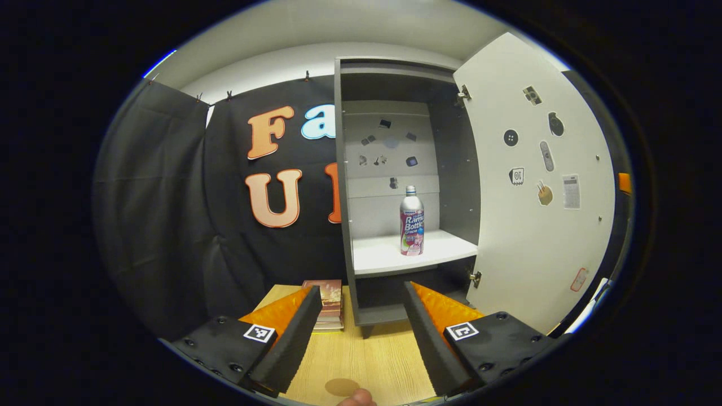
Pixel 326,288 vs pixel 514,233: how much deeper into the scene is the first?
34.3cm.

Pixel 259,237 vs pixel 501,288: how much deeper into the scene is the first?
54.6cm.

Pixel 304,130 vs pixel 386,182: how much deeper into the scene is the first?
13.2cm.

